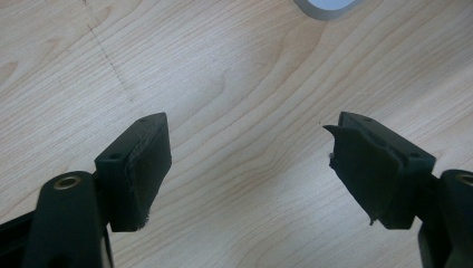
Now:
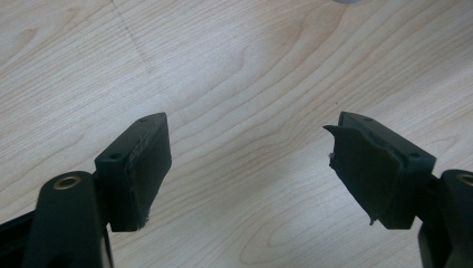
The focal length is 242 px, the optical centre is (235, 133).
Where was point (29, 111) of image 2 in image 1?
[13, 145]
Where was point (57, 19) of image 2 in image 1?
[37, 51]
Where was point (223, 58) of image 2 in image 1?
[204, 82]
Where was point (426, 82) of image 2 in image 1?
[409, 96]
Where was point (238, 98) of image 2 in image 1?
[220, 123]
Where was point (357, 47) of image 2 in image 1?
[338, 64]
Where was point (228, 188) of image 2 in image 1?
[213, 214]
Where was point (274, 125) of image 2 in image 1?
[258, 148]
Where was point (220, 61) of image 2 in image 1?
[201, 86]
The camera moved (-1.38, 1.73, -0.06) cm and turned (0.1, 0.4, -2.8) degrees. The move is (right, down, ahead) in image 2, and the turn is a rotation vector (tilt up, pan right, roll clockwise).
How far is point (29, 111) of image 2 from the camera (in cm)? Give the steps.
In image 1: (13, 145)
Lens distortion: small
Corrected for the turn = (13, 145) rotated by (-0.1, -0.4, 2.8) degrees = (10, 135)
Parallax in y = 135 − 111 = 24 px
Pixels from centre = 135 − 133 = 2 px
Depth = (focal length × move down − pixels from centre × move ahead) ÷ parallax = (242 × 1.73 − 2 × (-0.06)) ÷ 24 = (418.66 − (-0.12)) ÷ 24 = 418.78 ÷ 24 = 17.4 cm
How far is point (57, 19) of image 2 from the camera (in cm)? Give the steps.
In image 1: (37, 51)
Lens distortion: small
Corrected for the turn = (37, 51) rotated by (-0.1, -0.4, 2.8) degrees = (39, 41)
Parallax in y = 41 − 19 = 22 px
Pixels from centre = 41 − 133 = -92 px
Depth = (focal length × move down − pixels from centre × move ahead) ÷ parallax = (242 × 1.73 − (-92) × (-0.06)) ÷ 22 = (418.66 − 5.52) ÷ 22 = 413.14 ÷ 22 = 18.8 cm
